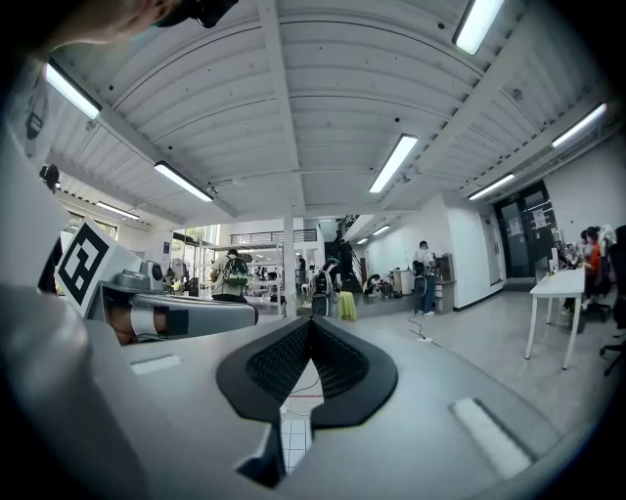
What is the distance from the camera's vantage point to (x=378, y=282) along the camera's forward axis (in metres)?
4.243

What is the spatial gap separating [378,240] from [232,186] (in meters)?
5.390

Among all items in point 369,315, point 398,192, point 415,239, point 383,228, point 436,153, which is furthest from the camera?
point 383,228

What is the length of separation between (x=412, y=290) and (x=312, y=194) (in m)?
3.881

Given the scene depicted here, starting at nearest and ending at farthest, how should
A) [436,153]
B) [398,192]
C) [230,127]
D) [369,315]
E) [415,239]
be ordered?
[230,127]
[436,153]
[398,192]
[369,315]
[415,239]

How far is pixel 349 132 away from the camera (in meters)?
1.584

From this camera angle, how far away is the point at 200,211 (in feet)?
11.099

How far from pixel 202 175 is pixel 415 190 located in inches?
173.59

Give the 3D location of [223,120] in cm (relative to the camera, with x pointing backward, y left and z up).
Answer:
(-121.9, 102.1, 142.5)

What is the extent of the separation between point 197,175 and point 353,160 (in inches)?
105.09

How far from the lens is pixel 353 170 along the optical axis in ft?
7.449

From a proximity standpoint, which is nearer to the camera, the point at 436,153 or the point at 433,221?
the point at 436,153

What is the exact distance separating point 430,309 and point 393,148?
330.0cm

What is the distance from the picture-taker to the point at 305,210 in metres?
3.762

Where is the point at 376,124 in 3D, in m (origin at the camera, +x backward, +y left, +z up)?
(-1.430, -0.764, 1.489)

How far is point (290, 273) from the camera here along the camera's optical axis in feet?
11.084

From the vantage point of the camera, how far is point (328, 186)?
288.4 centimetres

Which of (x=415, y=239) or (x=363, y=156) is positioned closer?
(x=363, y=156)

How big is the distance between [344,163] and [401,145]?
1.062 m

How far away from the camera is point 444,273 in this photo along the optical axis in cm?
270.7

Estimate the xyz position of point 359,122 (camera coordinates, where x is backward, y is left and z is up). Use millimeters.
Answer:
(-1425, -548, 1479)

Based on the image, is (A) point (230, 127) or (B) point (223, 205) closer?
(A) point (230, 127)

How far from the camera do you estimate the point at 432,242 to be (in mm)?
3164
